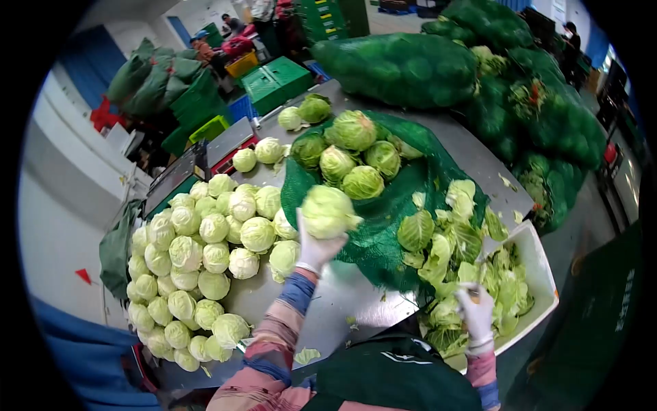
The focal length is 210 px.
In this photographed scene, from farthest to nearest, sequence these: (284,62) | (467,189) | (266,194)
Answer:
(284,62)
(266,194)
(467,189)

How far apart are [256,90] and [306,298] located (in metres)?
1.387

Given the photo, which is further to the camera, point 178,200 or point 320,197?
point 178,200

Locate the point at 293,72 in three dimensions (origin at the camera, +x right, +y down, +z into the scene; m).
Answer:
(-0.305, -0.945, 1.211)

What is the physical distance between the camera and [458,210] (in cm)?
60.1

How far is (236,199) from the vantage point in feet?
2.253

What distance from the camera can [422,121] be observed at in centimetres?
90.2

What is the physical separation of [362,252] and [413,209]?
27.2 cm

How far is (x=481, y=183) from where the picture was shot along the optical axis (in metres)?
0.677

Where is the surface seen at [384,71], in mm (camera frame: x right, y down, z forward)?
(207, -600, 754)

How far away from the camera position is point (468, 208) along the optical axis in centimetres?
58.4

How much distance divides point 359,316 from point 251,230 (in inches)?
17.85

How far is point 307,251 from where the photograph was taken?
464 millimetres

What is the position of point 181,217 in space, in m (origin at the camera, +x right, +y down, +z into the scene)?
(-0.556, 0.028, 0.598)

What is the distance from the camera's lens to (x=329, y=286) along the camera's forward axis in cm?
65.0

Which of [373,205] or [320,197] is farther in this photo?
[373,205]

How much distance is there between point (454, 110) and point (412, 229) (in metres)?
0.717

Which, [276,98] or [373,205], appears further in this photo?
[276,98]

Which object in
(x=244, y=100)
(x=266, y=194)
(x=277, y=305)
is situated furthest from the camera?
(x=244, y=100)

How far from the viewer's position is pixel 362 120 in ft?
2.061

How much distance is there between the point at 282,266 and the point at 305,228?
0.747 ft

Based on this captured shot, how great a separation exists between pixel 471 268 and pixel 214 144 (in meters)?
1.351

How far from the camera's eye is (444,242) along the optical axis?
564 mm
